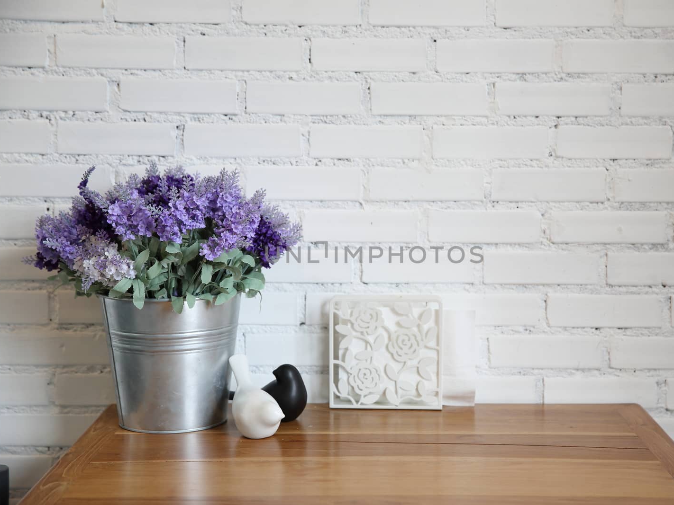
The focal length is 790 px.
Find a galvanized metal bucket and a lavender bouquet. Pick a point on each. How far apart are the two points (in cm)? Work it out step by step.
Galvanized metal bucket: pixel (171, 363), depth ≈ 104.1 cm
Lavender bouquet: pixel (166, 239), depth ≈ 97.3 cm
Offset across the image ≈ 16.2 cm
Depth offset = 104.1 − 97.3 = 6.8 cm
Distance = √(offset across the image² + depth offset²) = √(16.2² + 6.8²) = 17.6 cm
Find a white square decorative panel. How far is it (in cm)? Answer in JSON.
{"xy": [386, 352], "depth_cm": 116.8}
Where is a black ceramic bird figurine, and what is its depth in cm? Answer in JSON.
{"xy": [287, 391], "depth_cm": 108.6}
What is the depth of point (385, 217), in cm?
120.0
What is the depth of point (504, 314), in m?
1.210
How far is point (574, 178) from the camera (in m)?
1.198
